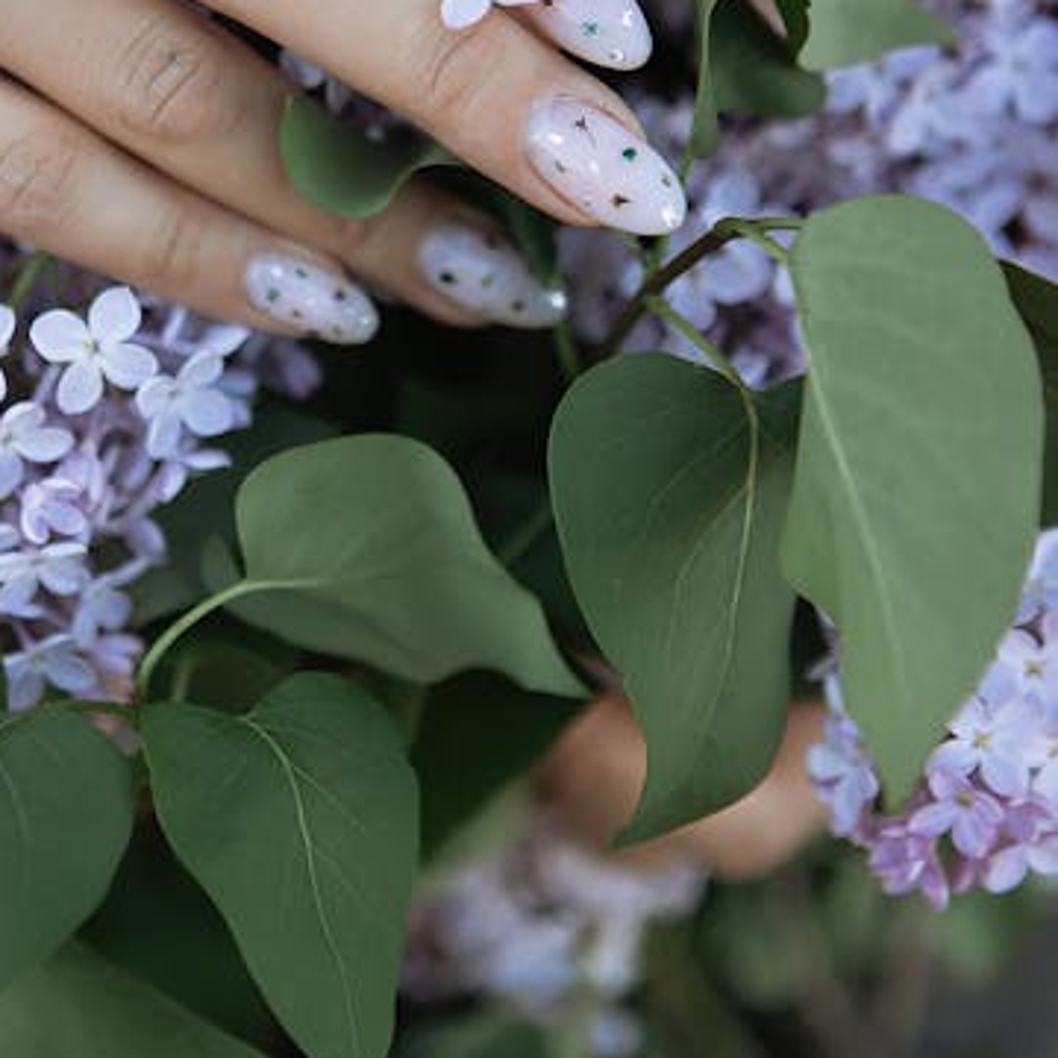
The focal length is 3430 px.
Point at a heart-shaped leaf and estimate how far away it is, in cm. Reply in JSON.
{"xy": [912, 462], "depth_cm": 31.7}
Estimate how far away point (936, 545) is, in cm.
31.5
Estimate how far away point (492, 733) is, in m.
0.40
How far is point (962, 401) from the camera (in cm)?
31.7
